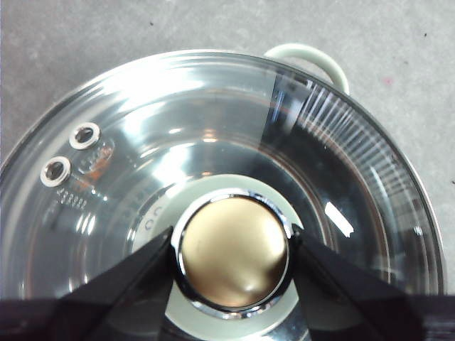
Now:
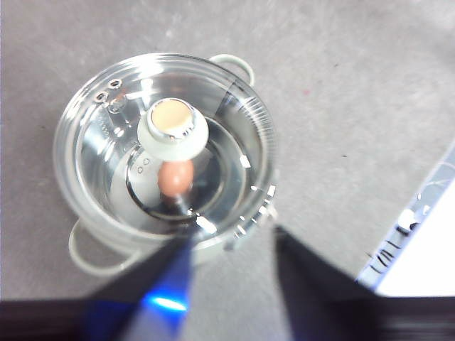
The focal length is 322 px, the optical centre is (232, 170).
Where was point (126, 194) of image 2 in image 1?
hidden
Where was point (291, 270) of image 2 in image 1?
on the gripper
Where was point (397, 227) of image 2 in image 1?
out of view
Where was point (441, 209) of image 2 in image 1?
out of view
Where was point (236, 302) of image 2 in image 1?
out of view
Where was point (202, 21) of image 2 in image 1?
out of view
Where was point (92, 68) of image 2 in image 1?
[51, 65]
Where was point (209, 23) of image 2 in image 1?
out of view
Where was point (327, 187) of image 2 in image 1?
hidden
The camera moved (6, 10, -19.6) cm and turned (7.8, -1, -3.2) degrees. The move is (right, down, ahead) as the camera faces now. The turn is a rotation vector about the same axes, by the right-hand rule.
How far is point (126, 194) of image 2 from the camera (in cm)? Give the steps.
Same point in image 1: hidden, so can't triangulate
Estimated depth ~ 45.7 cm
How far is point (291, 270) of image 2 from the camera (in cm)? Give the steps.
Same point in image 1: it moves with the camera, so can't triangulate
Estimated depth ~ 10.2 cm
